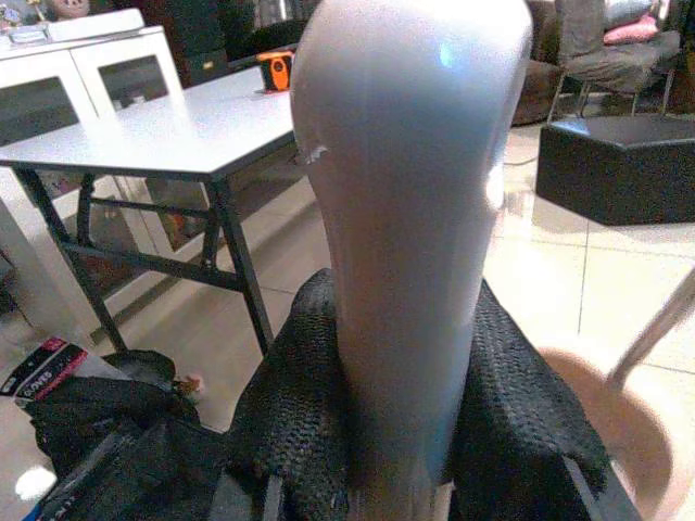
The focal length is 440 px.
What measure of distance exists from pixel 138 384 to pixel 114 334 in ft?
1.141

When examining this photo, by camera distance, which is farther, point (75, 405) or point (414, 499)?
point (75, 405)

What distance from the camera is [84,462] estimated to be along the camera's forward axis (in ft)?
2.540

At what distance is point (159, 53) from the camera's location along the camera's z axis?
140.3 cm

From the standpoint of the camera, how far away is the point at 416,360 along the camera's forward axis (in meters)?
0.058

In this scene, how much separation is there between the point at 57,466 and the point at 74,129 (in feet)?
2.332

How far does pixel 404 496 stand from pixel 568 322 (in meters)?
1.172

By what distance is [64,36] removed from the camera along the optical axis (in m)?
1.183

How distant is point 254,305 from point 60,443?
0.472 meters

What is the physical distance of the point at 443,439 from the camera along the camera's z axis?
6.6cm

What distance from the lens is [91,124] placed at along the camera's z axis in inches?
40.18

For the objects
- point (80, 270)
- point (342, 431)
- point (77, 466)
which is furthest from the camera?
point (80, 270)

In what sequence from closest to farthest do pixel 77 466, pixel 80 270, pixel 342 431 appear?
pixel 342 431 < pixel 77 466 < pixel 80 270

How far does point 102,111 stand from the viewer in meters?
1.296

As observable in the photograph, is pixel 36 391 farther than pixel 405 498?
Yes

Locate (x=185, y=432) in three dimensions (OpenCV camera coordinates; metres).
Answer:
(-0.304, 0.315, 0.809)

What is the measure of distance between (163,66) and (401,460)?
1.630 meters

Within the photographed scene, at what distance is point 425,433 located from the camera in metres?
0.064

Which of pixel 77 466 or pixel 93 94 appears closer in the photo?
pixel 77 466

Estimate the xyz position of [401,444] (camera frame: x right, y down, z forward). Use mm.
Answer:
(7, 27, 65)

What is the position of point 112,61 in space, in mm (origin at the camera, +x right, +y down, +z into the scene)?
(-700, -584, 1291)

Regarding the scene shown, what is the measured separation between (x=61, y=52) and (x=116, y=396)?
94.6cm

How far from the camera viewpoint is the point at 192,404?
1041 mm
